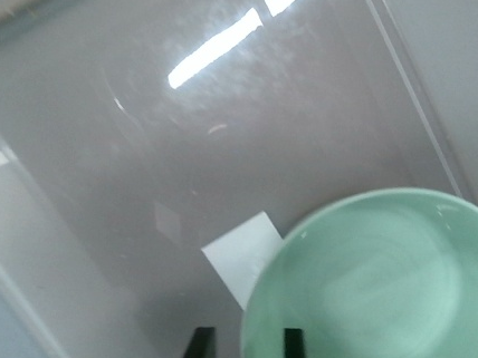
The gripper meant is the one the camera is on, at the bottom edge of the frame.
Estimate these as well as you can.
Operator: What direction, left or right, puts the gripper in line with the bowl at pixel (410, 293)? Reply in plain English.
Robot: For alignment with the bowl at pixel (410, 293), the direction of travel is right.
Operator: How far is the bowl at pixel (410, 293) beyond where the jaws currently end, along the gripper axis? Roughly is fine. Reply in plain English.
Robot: The forward distance from the fingertips along the gripper's pointing direction to the bowl at pixel (410, 293) is 2 inches.
